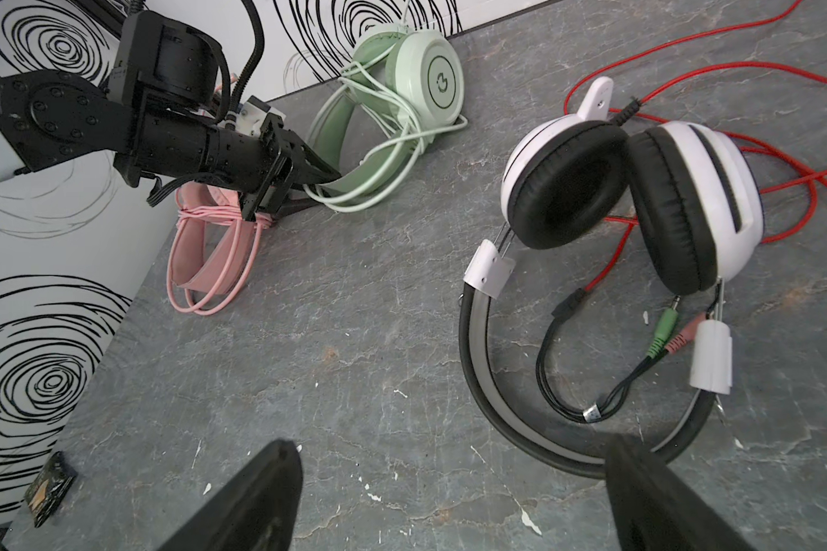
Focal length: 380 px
**Question:** To bring the white-and-black headset seen at (700,197) to the mint-green headset seen at (431,74), should the robot move it toward the left or the right side of the image?
a) right b) left
**Answer:** b

**Question:** To get the mint-green headset seen at (431,74) to the white-and-black headset seen at (700,197), which way does it have to go in the frame: down or up?
a) down b) up
**Answer:** a

**Question:** hey, quick one: if someone slid the white-and-black headset seen at (700,197) over to the mint-green headset seen at (431,74), would it be getting closer to the camera or farther from it?
a) farther b) closer
**Answer:** a

